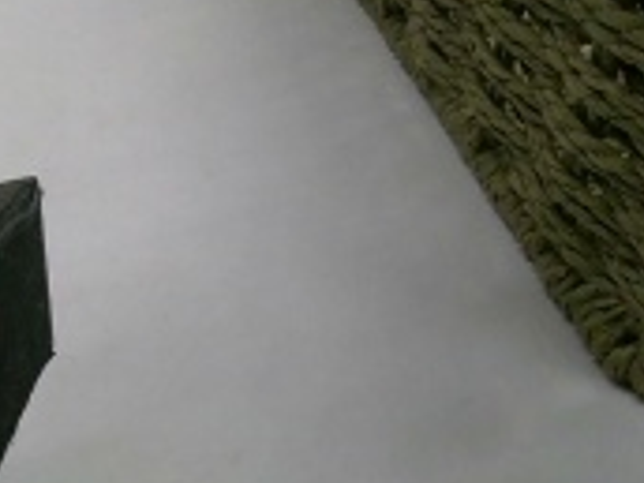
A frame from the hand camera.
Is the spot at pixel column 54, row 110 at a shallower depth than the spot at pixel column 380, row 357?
Nope.

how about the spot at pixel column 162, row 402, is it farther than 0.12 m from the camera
Yep.

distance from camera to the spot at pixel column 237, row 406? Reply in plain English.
Around 0.157 m.

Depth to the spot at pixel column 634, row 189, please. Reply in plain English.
Looks like 0.134 m.

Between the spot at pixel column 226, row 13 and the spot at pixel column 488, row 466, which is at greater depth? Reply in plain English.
The spot at pixel column 226, row 13, by depth.

